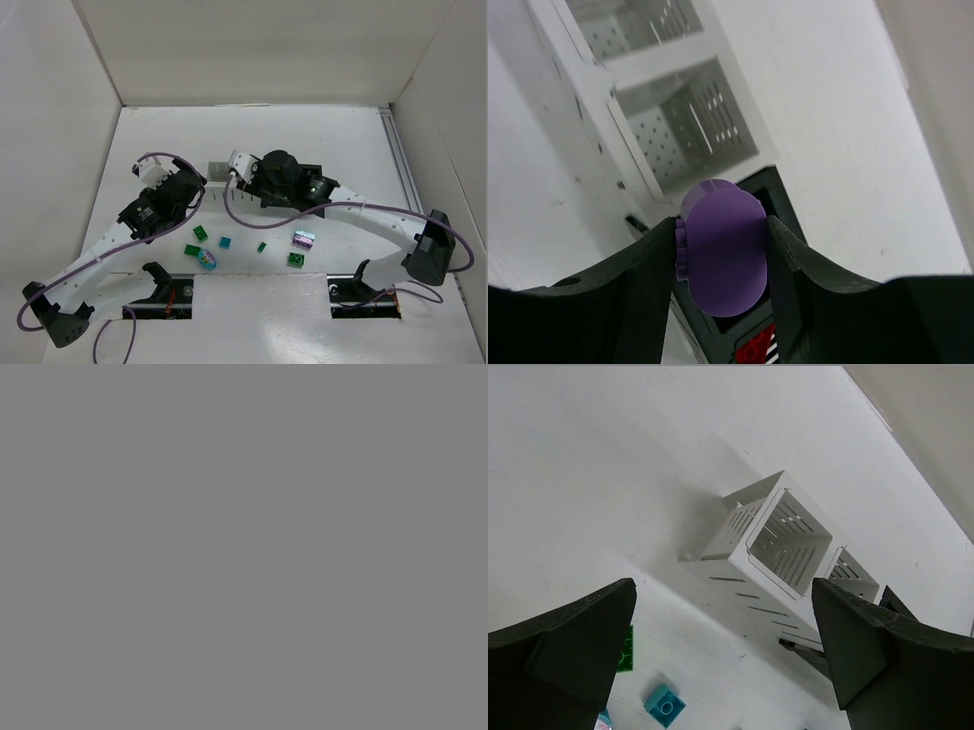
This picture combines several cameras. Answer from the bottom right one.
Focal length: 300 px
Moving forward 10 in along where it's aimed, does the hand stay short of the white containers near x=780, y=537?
Nope.
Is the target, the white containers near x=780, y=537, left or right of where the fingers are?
right
